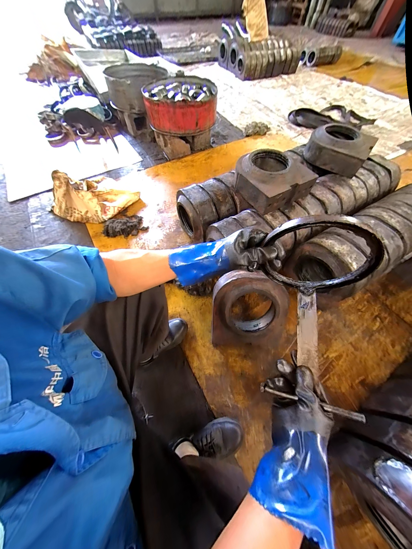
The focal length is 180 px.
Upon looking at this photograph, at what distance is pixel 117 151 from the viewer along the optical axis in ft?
5.739

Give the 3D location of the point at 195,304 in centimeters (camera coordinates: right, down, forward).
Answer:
(-5.7, 15.9, 93.0)

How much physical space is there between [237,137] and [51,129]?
172.6 cm

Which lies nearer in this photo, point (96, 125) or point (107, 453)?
point (107, 453)

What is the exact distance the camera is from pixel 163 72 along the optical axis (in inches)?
57.57

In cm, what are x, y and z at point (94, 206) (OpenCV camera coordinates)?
(-71.3, -43.5, 114.7)

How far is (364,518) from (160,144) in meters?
2.457

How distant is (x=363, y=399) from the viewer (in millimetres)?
742

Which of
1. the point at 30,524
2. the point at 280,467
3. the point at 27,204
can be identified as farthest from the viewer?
the point at 27,204

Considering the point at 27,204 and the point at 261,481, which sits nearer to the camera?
the point at 261,481

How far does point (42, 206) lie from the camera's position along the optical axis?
1.262 metres

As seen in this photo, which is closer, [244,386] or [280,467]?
[280,467]

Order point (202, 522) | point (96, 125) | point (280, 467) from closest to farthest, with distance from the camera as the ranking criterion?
point (280, 467) → point (202, 522) → point (96, 125)

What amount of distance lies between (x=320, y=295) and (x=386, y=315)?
1.391ft

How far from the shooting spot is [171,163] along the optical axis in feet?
5.301

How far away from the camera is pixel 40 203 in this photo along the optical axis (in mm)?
1267

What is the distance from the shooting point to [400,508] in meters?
0.412

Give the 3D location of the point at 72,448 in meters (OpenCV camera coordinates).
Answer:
(-0.154, 0.200, 0.206)

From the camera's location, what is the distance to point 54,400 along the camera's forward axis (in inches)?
9.15

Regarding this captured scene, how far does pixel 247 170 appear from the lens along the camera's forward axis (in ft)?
2.699

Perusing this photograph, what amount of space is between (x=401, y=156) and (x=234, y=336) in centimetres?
246.4

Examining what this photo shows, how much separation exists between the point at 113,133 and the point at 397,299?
2.588 metres

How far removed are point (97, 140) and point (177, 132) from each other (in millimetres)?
828
